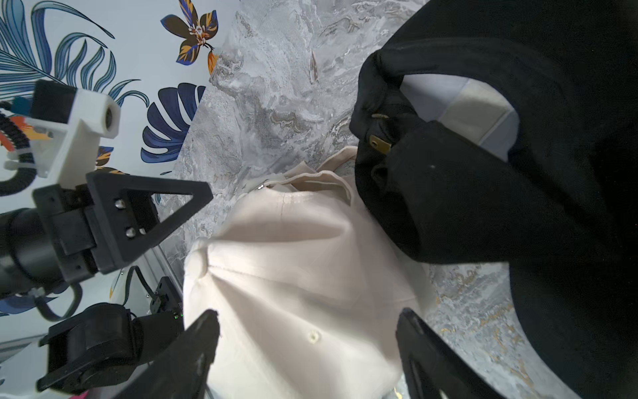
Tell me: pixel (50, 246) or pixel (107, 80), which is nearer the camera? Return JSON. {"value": "pixel (50, 246)"}
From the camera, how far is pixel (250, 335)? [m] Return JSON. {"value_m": 0.119}
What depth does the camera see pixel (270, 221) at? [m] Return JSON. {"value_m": 0.156}
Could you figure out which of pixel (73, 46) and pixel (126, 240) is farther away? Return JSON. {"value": "pixel (73, 46)"}
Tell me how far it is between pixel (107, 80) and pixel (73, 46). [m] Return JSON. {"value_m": 0.059}
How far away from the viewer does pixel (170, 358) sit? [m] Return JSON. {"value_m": 0.067}
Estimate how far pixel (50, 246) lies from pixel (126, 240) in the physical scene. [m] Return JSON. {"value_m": 0.043}
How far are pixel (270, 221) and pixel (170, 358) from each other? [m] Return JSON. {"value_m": 0.095}
